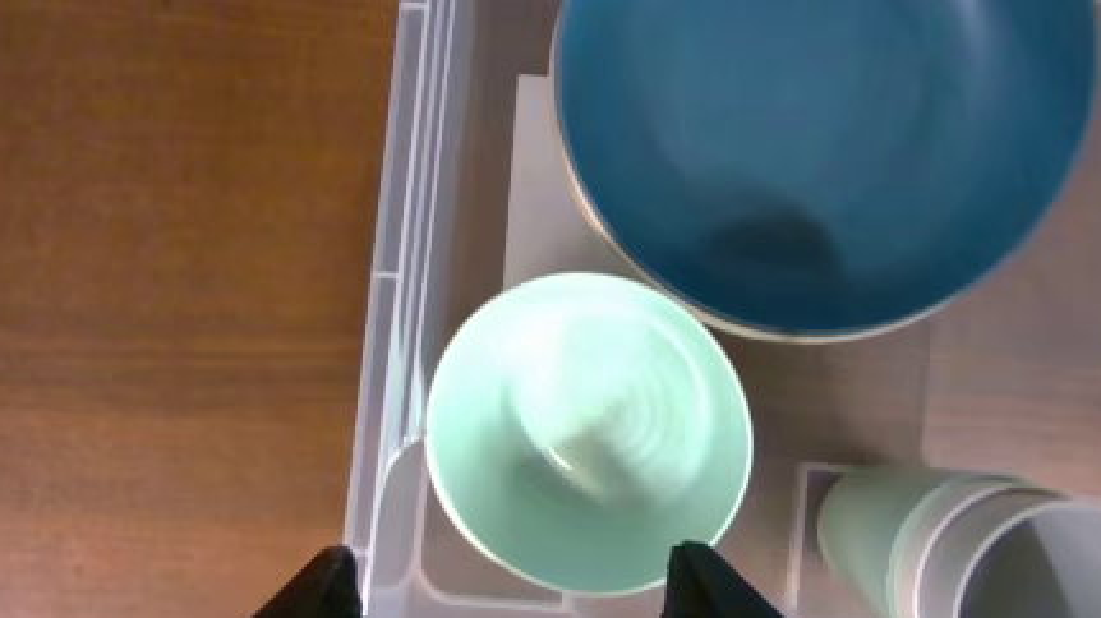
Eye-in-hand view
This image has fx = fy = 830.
The 3D distance between the container at (x=1069, y=384) and the pale green bowl at (x=586, y=417) comes to 241 millimetres.
The pale green bowl at (x=586, y=417) is approximately 123 millimetres in width.
Looking at the blue bowl at (x=823, y=49) and the cup at (x=1023, y=586), what sits nearer the lens is the cup.
The distance from the camera to the container at (x=1069, y=384) is 398 millimetres.
